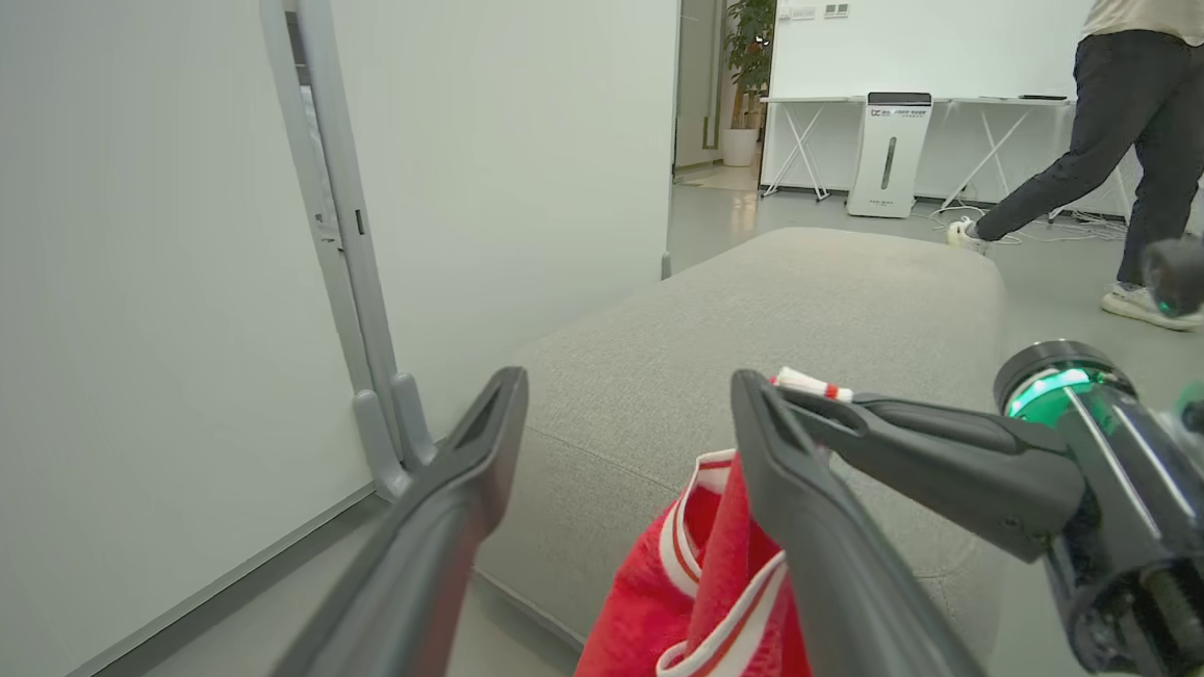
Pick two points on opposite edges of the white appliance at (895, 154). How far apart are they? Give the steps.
Actual span ≈ 34.5 cm
Edges: (858, 148), (918, 159)
Span in pixels = √((918 − 858)² + (159 − 148)²) = 61 px
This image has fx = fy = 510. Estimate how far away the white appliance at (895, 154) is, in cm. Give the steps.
Depth = focal length × actual span / span in pixels = 510 × 34.5 / 61 = 288.4 cm
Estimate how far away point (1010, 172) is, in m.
2.942
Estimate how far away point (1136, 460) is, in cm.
11.6
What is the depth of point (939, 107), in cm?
303.4
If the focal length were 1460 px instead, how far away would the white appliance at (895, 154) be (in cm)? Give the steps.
Depth = focal length × actual span / span in pixels = 1460 × 34.5 / 61 = 825.7 cm
